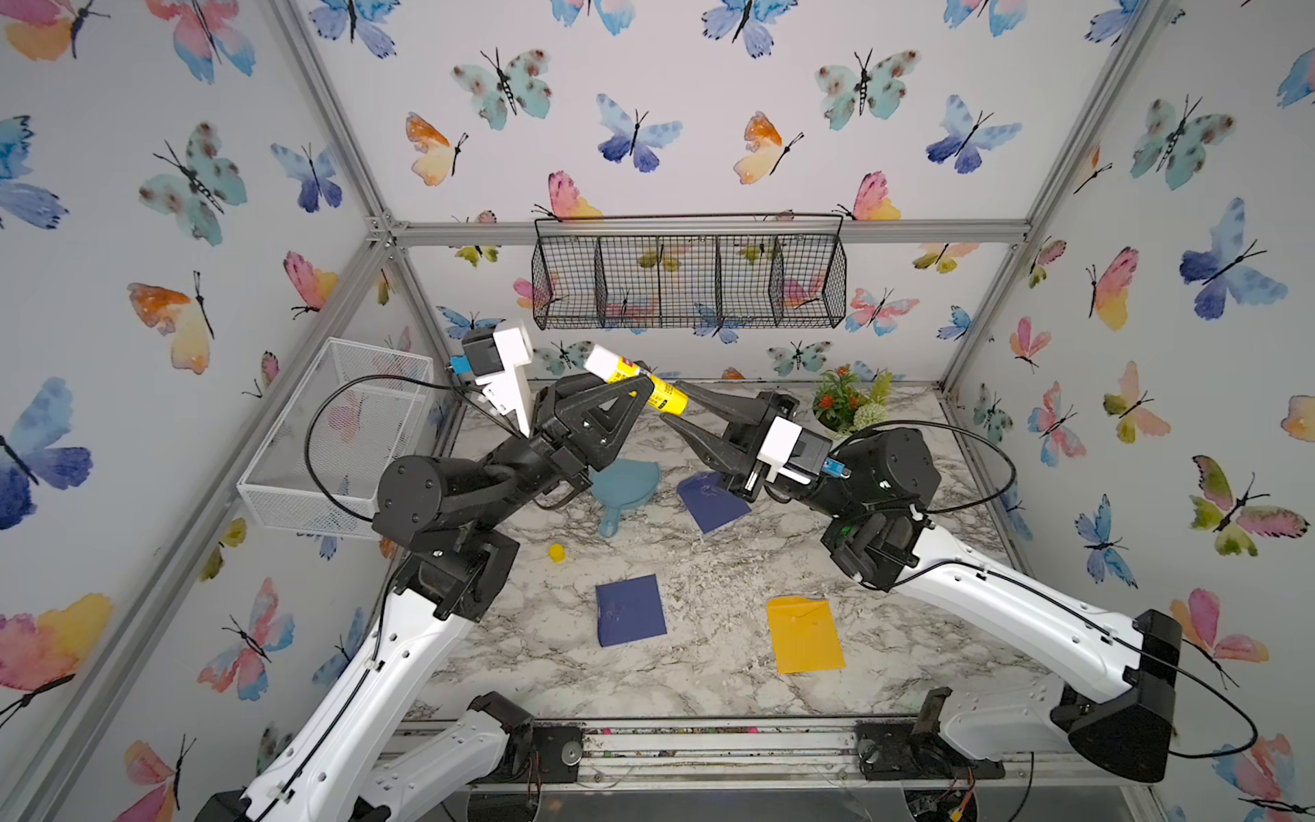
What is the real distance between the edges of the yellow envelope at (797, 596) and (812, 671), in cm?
12.0
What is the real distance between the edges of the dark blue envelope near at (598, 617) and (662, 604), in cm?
11.3
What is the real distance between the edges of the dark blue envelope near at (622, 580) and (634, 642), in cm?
10.5
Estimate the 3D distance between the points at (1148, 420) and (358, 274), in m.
1.230
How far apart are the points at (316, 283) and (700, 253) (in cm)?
64.3
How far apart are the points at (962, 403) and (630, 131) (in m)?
0.953
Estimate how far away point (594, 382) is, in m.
0.446
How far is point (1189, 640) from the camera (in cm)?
67.7
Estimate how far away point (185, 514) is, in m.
0.562
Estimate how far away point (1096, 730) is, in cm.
42.7
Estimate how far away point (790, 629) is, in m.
0.878
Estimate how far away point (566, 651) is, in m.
0.852
